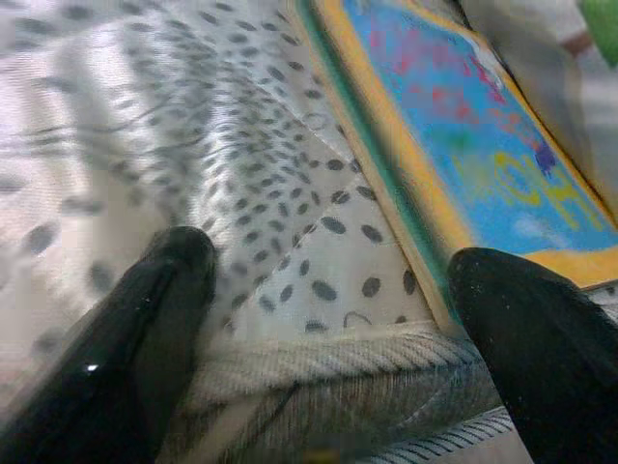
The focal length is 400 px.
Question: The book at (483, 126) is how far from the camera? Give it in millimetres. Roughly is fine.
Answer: 185 mm

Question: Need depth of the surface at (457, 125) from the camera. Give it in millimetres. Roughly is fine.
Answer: 172 mm

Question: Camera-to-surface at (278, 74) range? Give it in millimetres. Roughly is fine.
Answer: 152 mm

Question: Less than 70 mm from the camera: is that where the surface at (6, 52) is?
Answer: No

